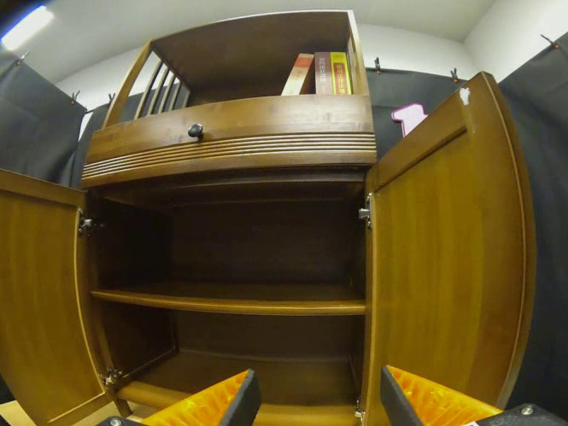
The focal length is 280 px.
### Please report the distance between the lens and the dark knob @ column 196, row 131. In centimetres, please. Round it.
42 centimetres

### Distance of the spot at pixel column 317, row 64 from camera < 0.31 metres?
no

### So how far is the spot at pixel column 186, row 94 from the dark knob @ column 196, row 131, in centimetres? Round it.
68 centimetres

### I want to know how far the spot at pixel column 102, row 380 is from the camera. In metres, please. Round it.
0.41 metres

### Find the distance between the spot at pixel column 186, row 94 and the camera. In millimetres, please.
936 millimetres

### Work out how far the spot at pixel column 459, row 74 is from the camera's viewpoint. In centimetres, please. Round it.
101 centimetres

